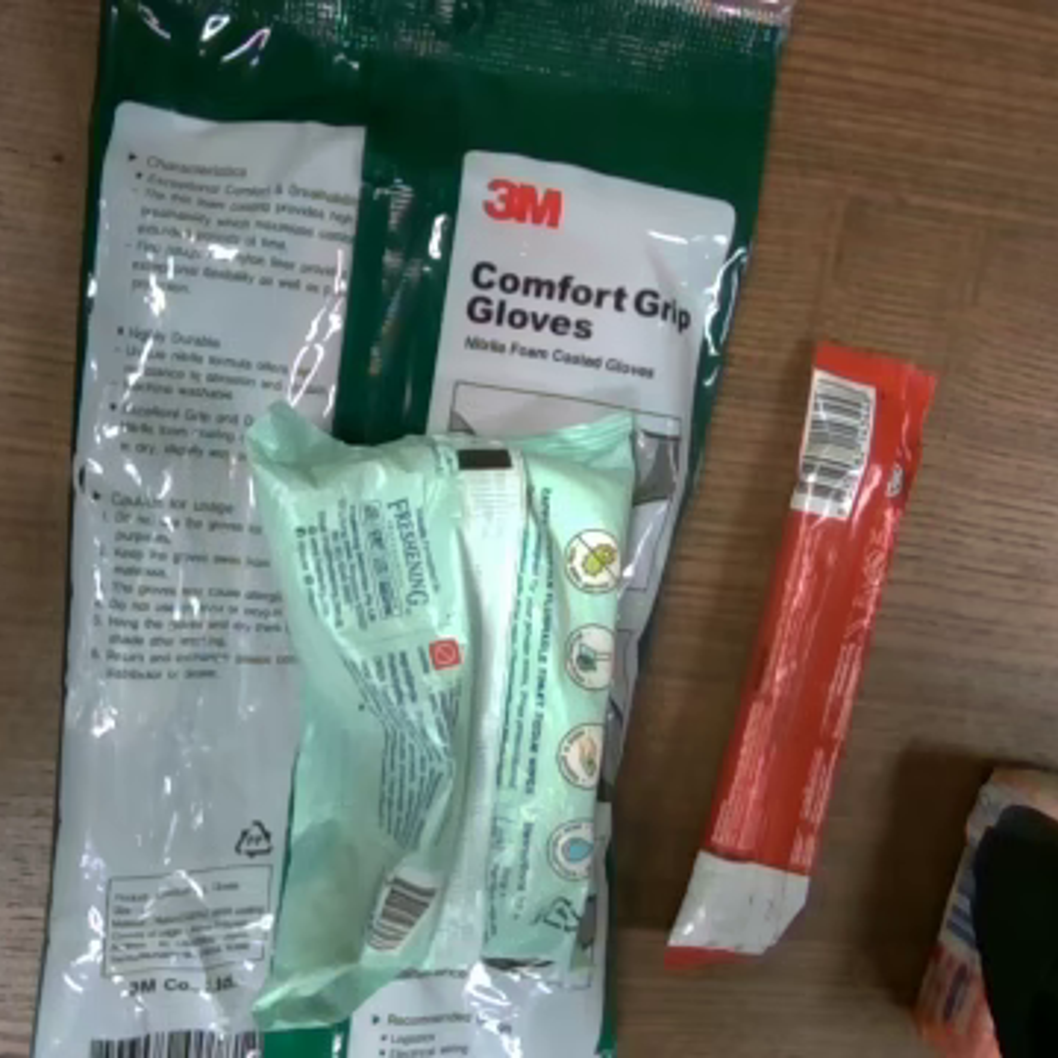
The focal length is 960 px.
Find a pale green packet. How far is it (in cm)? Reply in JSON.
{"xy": [427, 527], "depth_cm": 17.9}
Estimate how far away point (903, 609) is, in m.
0.236
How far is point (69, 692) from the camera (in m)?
0.196
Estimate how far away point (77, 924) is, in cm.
19.8
